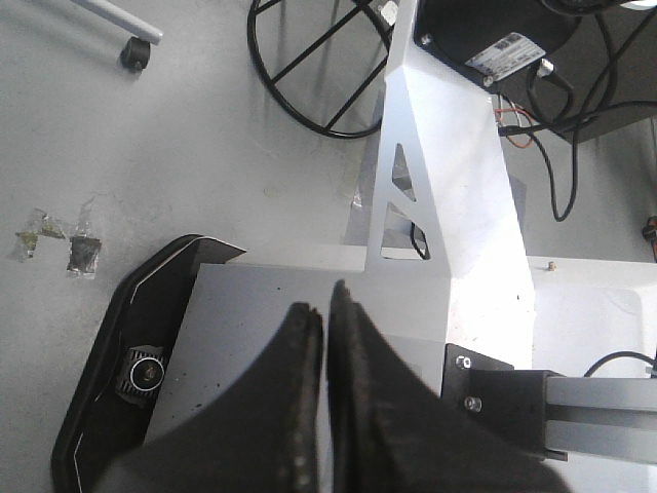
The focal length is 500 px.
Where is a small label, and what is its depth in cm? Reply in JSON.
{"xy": [514, 51], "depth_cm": 40.7}
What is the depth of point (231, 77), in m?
1.198
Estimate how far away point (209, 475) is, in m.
0.053
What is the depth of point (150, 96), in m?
1.070
